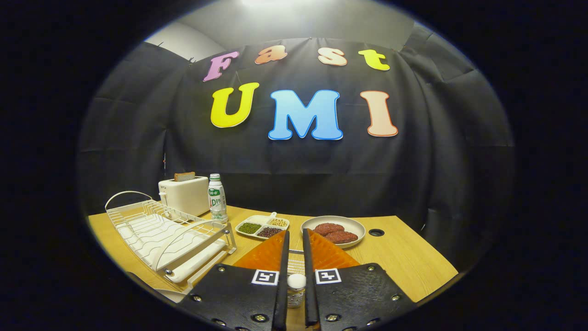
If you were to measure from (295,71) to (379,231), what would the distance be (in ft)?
3.244

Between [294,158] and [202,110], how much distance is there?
687 millimetres

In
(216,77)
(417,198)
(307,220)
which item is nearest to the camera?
(307,220)

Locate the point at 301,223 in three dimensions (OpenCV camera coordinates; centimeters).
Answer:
(1.0, 22.5, 53.7)

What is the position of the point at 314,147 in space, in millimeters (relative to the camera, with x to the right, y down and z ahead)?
(76, -129, 705)

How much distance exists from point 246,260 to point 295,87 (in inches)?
33.62

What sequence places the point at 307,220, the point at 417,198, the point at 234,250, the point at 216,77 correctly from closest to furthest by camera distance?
1. the point at 234,250
2. the point at 307,220
3. the point at 417,198
4. the point at 216,77

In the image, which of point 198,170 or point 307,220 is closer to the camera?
point 307,220

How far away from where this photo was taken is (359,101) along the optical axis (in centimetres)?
67.5

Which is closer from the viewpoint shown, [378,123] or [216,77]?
[378,123]

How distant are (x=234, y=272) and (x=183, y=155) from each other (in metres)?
0.993

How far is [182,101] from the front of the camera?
0.733 metres

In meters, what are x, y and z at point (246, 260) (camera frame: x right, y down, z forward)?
(-0.035, 0.070, 0.081)

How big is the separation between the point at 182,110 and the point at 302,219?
43.65 inches

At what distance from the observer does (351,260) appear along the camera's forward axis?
0.080 meters

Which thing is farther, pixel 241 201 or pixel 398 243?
pixel 241 201

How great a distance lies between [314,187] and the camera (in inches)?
27.94

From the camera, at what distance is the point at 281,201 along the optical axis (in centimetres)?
72.3

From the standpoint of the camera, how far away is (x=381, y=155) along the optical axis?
0.666m

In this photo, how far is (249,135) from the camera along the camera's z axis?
2.371 ft

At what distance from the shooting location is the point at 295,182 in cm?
71.6

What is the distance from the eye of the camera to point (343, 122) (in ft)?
2.256

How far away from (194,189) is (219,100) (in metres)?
0.627
